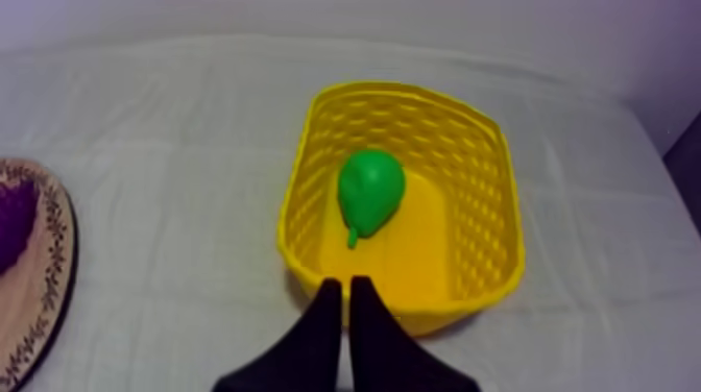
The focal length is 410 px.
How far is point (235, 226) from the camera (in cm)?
36.4
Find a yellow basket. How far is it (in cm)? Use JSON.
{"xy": [482, 213], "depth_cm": 35.8}
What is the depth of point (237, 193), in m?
0.386
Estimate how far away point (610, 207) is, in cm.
47.0
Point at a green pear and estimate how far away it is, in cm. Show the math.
Pixel: (370, 188)
Endpoints: (371, 149), (371, 235)
Apparent span = 235 - 149 = 86 px
Actual span ~ 7.8 cm
Depth = focal length * actual span / apparent span = 410 * 7.8 / 86 = 37.2 cm
